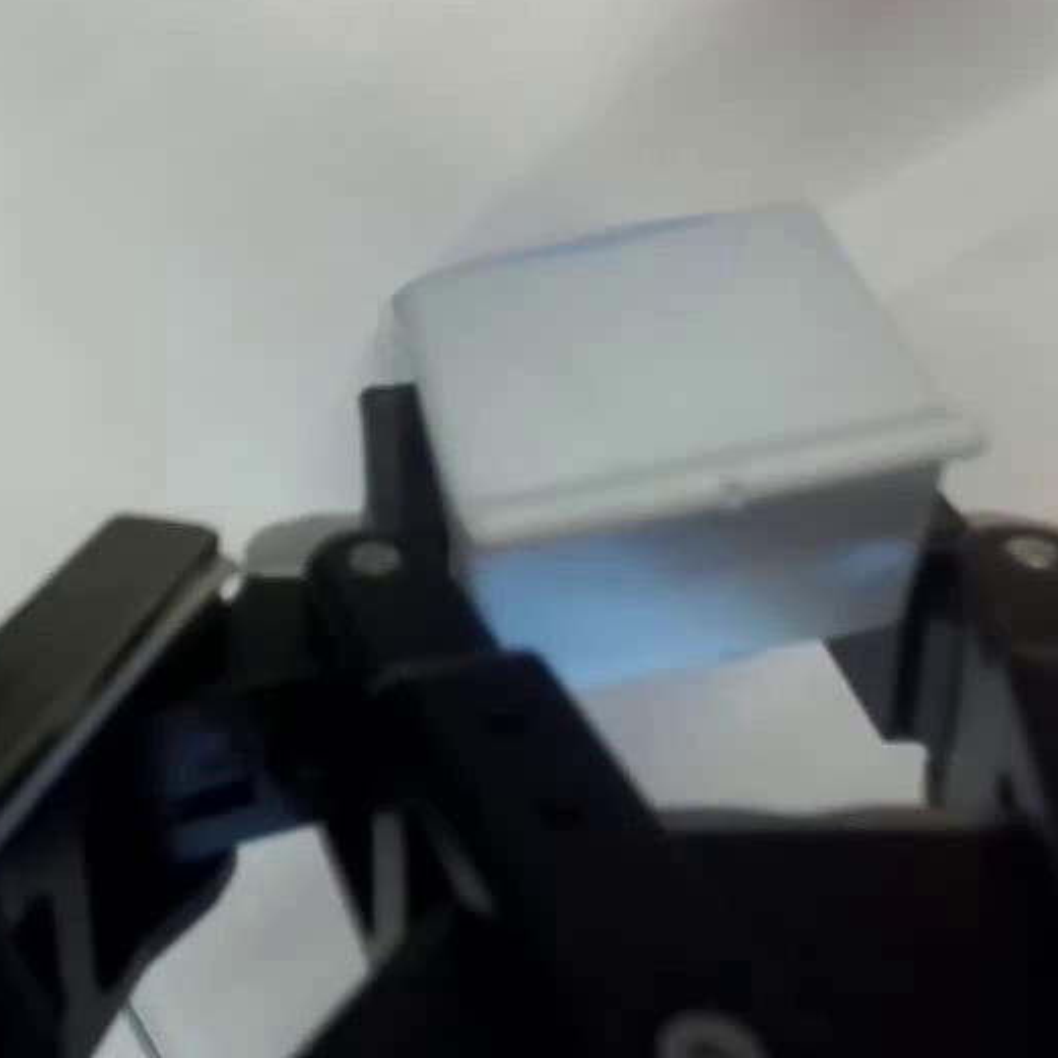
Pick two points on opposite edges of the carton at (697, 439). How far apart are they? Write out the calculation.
Actual size: about 4.5 cm
Opposite edges: (444, 497), (935, 385)
Apparent size = sqrt((935 - 444)^2 + (497 - 385)^2) = 504 px
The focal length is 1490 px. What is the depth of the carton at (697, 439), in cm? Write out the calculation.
Depth = focal length * actual size / apparent size = 1490 * 4.5 / 504 = 13.3 cm
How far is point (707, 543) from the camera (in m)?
0.131
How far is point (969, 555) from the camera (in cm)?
12.9
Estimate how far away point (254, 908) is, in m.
0.218
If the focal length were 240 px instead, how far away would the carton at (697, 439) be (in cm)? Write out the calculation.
Depth = focal length * actual size / apparent size = 240 * 4.5 / 504 = 2.1 cm
